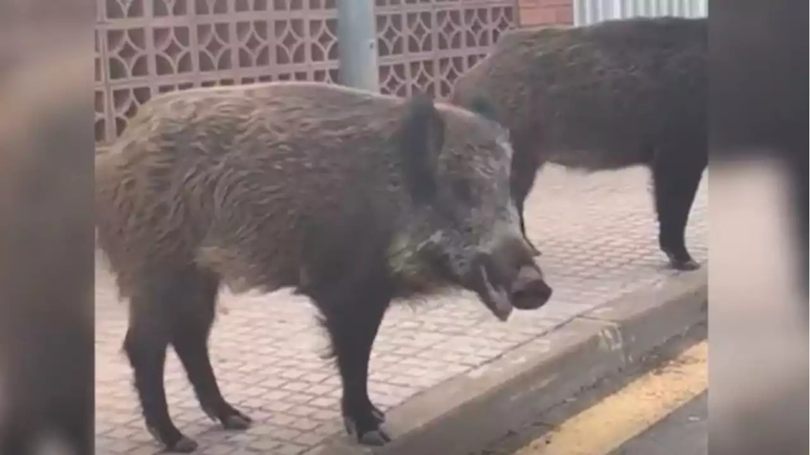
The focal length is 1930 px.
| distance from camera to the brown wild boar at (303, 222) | 491.9 centimetres |
